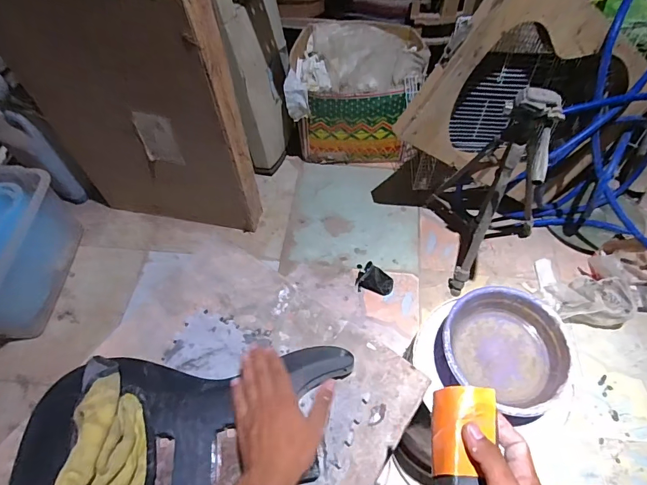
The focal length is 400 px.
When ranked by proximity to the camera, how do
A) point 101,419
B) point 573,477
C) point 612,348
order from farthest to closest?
point 612,348
point 573,477
point 101,419

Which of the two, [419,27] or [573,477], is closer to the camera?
[573,477]

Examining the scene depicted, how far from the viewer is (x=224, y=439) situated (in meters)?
0.533

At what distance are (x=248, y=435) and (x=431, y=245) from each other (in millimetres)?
846

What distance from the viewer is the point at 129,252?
3.986 feet

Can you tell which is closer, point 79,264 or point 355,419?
point 355,419

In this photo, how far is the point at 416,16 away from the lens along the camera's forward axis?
1.245 m

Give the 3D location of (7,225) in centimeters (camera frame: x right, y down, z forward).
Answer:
(-77.1, -4.2, 101.1)

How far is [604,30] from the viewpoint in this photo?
866 mm

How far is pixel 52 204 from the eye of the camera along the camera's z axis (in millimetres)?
1094

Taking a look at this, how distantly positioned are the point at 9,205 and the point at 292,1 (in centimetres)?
99.9

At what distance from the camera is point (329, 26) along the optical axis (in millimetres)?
1275

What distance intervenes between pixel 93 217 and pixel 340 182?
2.585ft

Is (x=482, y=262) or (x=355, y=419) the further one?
(x=482, y=262)

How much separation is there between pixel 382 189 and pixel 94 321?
90.1 centimetres

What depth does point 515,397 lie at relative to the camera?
62.1 cm

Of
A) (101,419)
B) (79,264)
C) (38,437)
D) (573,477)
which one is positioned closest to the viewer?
(101,419)

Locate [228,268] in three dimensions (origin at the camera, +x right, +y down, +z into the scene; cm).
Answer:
(-16.4, 4.5, 70.4)

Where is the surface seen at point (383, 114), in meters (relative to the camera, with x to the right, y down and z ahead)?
(0.176, -0.373, 1.169)

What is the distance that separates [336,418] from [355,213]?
76.6 centimetres

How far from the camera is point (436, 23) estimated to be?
48.99 inches

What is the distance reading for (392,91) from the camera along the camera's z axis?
112.0cm

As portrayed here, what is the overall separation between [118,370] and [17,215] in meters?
0.727
